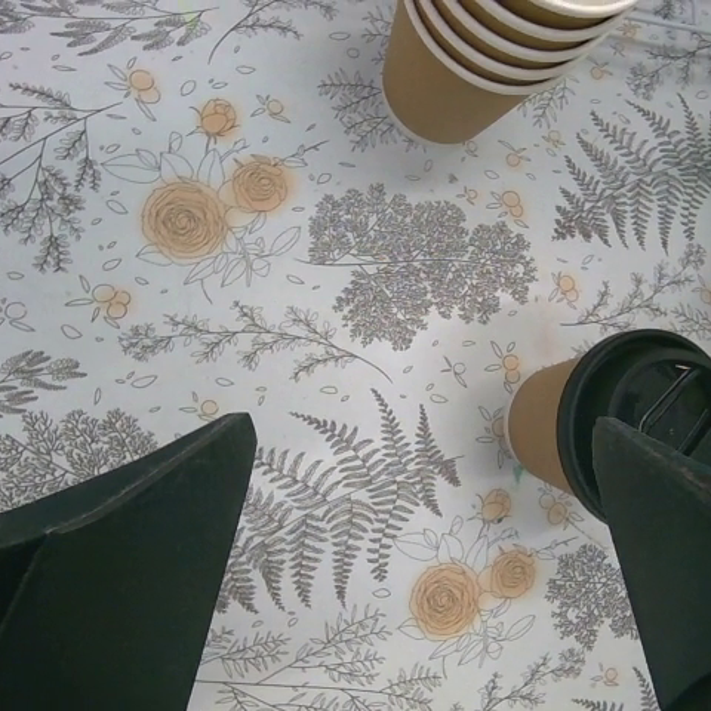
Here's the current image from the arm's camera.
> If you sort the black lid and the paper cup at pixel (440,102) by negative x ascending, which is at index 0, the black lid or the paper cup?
The black lid.
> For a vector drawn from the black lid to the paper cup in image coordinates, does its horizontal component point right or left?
Left.
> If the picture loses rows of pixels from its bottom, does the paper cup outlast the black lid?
Yes.
